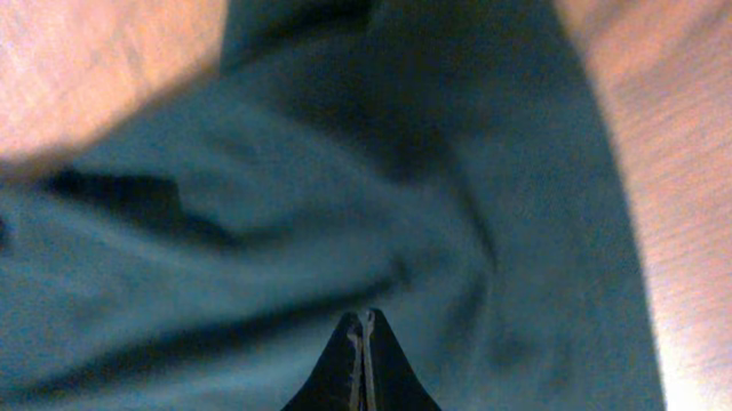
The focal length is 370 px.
| end effector lateral offset to the fabric @ (380,175) (cm; count right as positive) | 0.7 |
| EE-frame vertical error the fabric @ (380,175) (cm; count down as positive) | -2.1 |
| the fabric @ (380,175) forward offset from the fingertips along the tool axis (cm) | 6.5 |
